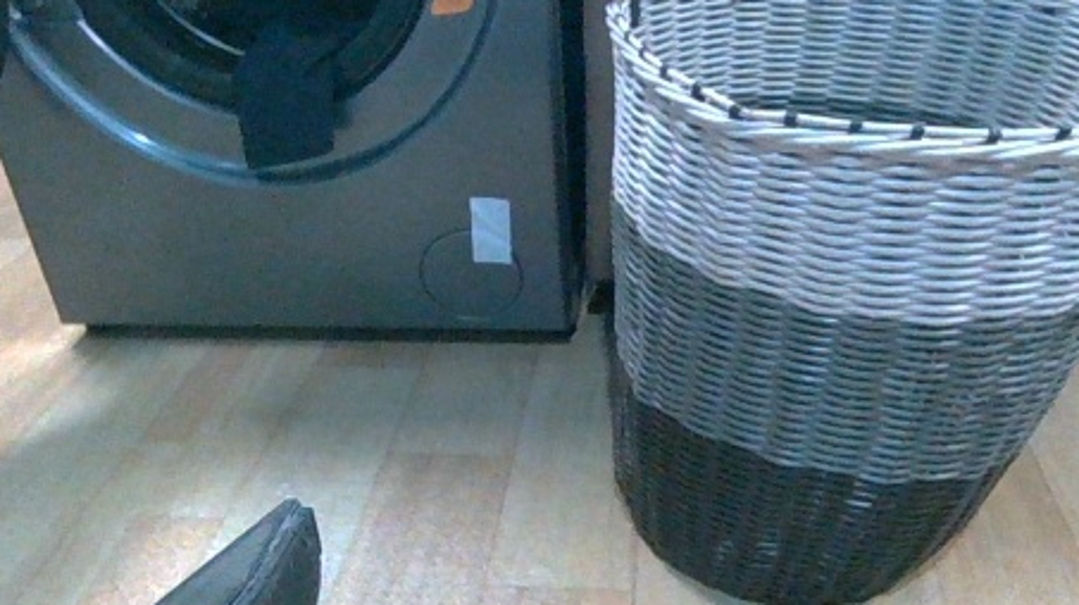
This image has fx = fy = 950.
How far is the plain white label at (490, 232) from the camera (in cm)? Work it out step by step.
Real span ≈ 6.6 cm
Endpoints: (490, 198), (490, 263)
Span in the image = 263 - 198 = 65 px
Distance from the camera = focal length * real span / span in the image = 950 * 6.6 / 65 = 96.5 cm
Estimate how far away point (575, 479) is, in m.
0.904
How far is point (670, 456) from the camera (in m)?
0.736
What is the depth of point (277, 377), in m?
1.033
